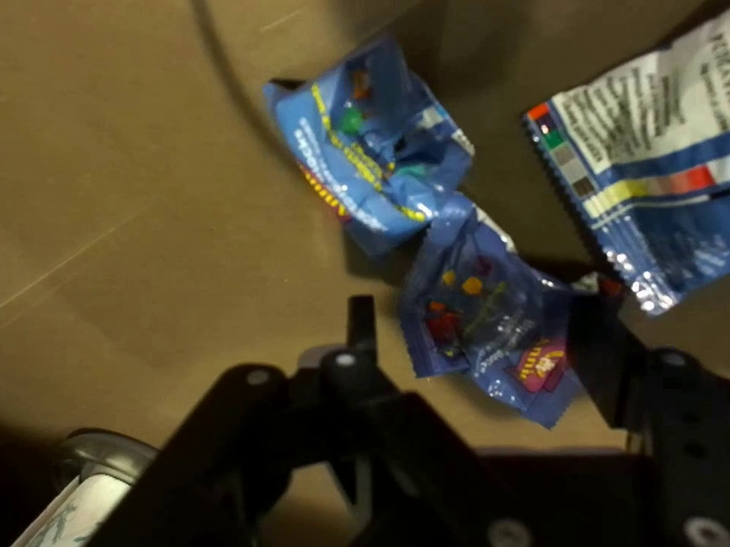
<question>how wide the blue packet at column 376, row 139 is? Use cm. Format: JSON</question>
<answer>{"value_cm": 4.5}</answer>
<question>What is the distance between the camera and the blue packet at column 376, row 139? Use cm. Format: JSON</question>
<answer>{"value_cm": 16.2}</answer>
